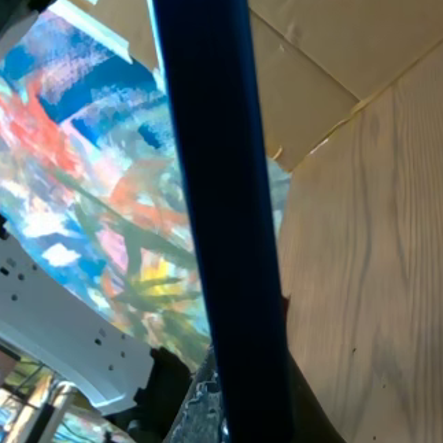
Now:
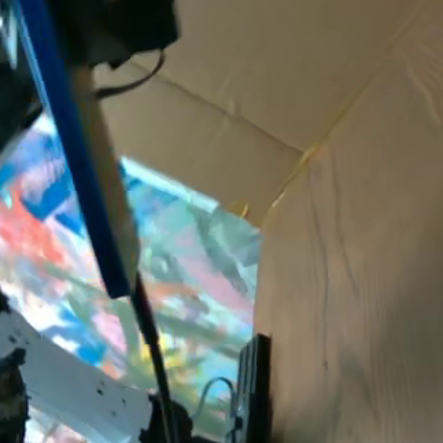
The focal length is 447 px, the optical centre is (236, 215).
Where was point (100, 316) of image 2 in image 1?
[105, 232]
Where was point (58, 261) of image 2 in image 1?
[69, 169]
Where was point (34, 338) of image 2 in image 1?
[30, 269]
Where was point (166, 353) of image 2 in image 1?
[167, 280]
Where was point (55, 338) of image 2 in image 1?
[56, 248]
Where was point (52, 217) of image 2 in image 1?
[69, 121]
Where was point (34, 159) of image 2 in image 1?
[58, 53]
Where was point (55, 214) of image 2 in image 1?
[72, 119]
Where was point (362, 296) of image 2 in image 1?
[413, 284]
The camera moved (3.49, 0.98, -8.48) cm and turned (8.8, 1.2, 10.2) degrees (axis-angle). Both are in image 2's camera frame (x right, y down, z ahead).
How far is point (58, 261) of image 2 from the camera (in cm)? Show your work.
Match in image 1: (69, 169)
Lens distortion: small
Corrected for the turn = (69, 169) rotated by (-8.8, -1.2, -10.2) degrees = (59, 269)
Parallax in y = 269 - 261 = 8 px, too small to triangulate
Estimated depth ≈ 117.4 cm
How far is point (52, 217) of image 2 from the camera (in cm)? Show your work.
Match in image 1: (69, 121)
Lens distortion: small
Corrected for the turn = (69, 121) rotated by (-8.8, -1.2, -10.2) degrees = (53, 222)
Parallax in y = 222 - 217 = 5 px, too small to triangulate
Estimated depth ≈ 107.9 cm
